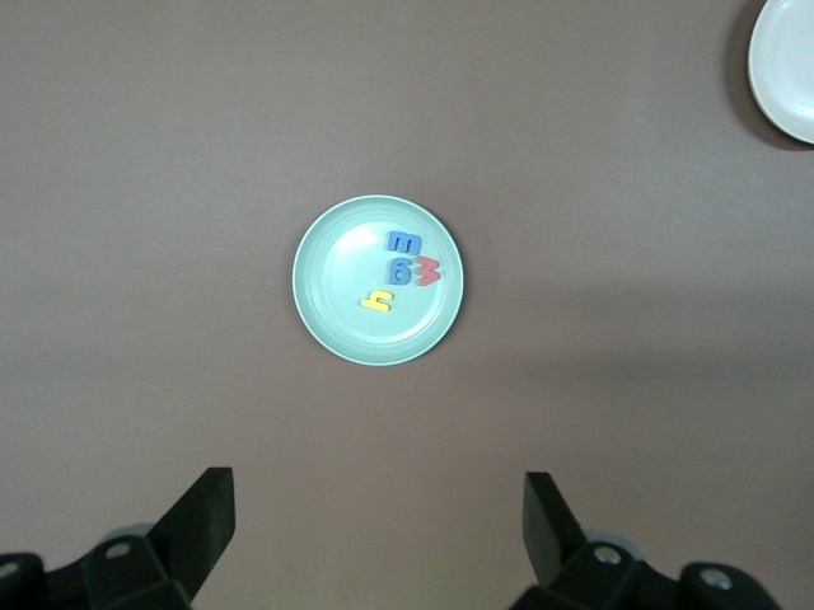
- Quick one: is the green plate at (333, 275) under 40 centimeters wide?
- yes
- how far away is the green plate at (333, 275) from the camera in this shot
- 59.6 centimeters
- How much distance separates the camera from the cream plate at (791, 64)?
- 53.5 centimeters
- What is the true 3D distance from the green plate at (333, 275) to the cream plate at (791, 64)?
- 56.0 centimeters
